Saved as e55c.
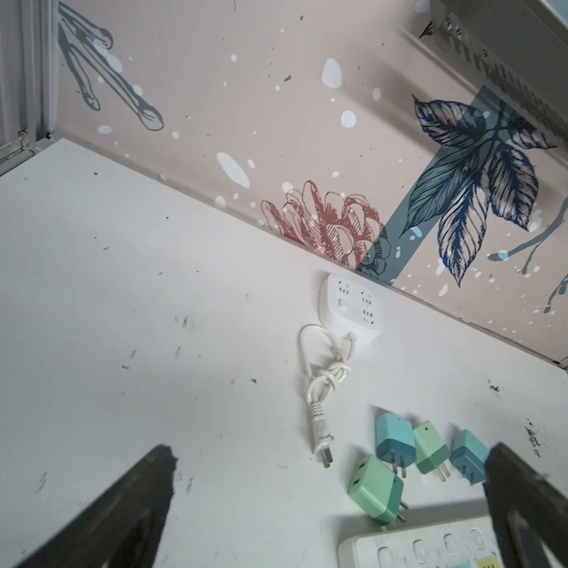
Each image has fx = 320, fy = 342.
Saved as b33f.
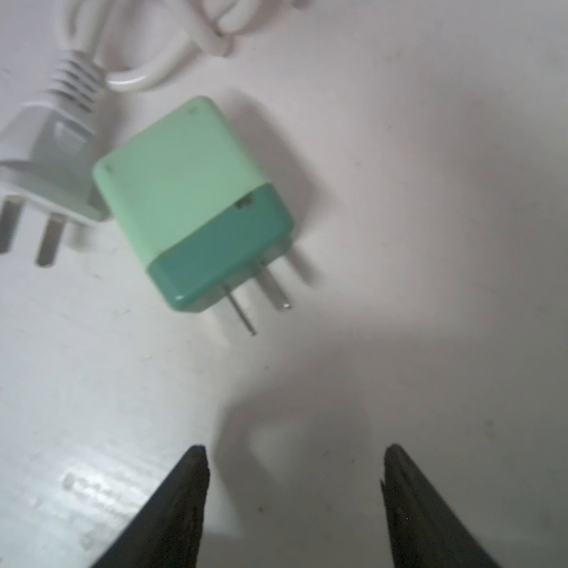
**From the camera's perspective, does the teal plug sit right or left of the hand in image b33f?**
left

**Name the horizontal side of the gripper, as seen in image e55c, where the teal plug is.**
right

